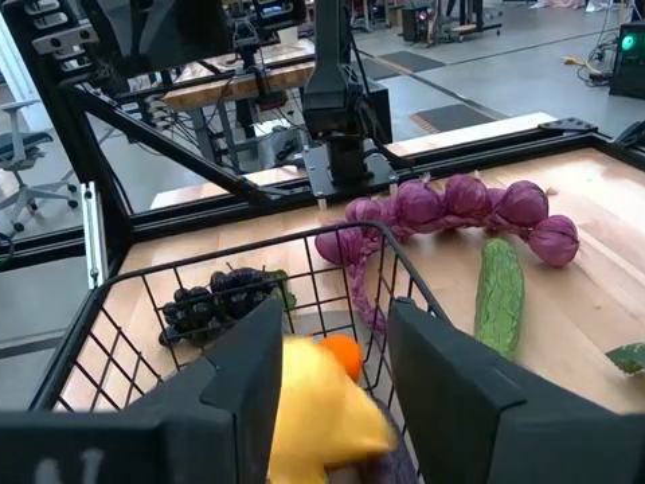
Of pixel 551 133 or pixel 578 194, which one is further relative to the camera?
pixel 551 133

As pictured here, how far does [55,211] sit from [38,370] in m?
1.797

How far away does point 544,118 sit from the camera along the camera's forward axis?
0.763 meters

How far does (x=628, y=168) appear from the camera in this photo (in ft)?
1.953

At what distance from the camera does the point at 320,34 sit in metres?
0.566

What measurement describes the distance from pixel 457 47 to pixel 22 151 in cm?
478.0

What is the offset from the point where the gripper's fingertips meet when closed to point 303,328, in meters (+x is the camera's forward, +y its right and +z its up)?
(0.318, -0.025, -0.067)

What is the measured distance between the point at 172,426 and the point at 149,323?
1.559 feet

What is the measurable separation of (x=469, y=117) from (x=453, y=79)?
1.183 m

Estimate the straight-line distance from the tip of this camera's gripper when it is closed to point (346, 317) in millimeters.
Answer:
326

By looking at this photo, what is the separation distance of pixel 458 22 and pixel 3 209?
5615 mm

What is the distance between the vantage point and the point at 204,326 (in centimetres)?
41.9

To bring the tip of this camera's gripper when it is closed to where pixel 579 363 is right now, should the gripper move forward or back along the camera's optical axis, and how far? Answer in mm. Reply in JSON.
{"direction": "forward", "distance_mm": 232}

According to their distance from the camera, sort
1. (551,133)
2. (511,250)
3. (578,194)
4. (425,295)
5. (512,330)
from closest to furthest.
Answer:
1. (425,295)
2. (512,330)
3. (511,250)
4. (578,194)
5. (551,133)

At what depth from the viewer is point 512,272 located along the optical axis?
39.7cm

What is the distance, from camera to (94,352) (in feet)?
1.490

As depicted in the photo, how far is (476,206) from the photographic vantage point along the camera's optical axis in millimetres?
472

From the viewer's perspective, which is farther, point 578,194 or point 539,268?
point 578,194

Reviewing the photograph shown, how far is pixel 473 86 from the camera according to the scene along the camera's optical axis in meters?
3.998

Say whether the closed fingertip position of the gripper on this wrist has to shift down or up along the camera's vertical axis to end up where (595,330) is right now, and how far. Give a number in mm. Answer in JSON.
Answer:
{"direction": "down", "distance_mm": 55}

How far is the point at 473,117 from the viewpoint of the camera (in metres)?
3.294

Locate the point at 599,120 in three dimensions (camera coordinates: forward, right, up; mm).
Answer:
(2920, 1812, 796)

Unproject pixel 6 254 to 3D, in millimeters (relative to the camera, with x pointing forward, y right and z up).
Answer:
(651, -494, -20)

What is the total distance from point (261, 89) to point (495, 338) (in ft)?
5.329

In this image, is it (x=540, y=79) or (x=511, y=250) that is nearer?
(x=511, y=250)

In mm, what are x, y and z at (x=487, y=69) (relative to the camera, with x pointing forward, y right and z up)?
(4426, 1644, 1731)

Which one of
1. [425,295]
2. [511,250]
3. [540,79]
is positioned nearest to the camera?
[425,295]
